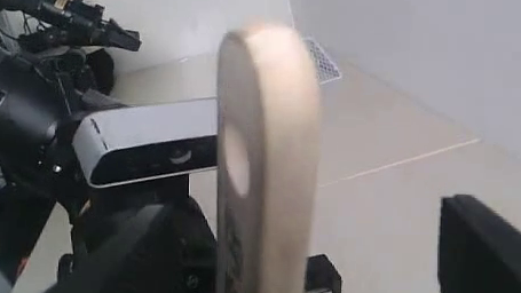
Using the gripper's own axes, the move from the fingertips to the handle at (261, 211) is 8 millimetres left, 26 millimetres up and 28 millimetres back.
